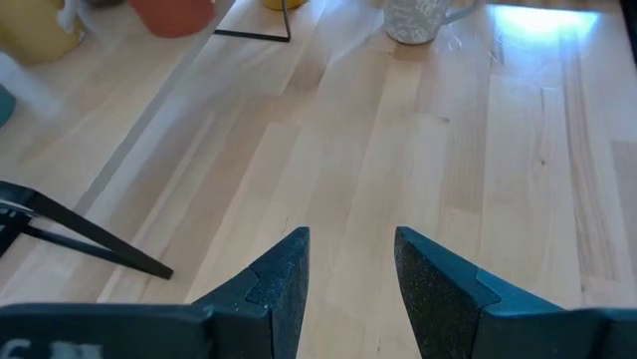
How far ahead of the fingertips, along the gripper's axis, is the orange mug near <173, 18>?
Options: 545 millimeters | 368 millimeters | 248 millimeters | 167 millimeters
248 millimeters
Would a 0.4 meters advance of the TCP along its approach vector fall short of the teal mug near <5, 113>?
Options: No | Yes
No
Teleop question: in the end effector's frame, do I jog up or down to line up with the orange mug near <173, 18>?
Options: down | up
up
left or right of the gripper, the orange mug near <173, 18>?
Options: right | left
left
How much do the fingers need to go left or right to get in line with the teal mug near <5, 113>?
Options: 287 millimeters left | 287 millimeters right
287 millimeters left
